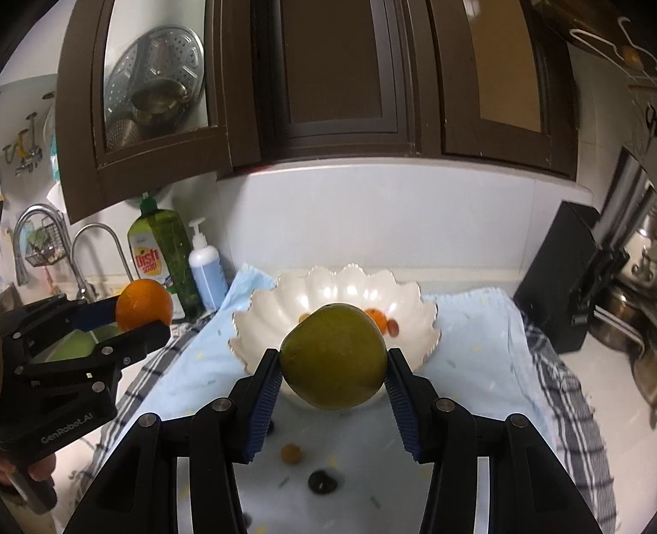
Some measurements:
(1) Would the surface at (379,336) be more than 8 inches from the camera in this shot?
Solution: no
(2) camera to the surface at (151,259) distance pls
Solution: 39.4 centimetres
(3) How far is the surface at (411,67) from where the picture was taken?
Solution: 39.1 centimetres
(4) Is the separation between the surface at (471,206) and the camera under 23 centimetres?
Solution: no
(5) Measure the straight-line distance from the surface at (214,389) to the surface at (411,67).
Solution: 65.2 centimetres
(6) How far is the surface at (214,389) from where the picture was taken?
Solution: 31.0 centimetres
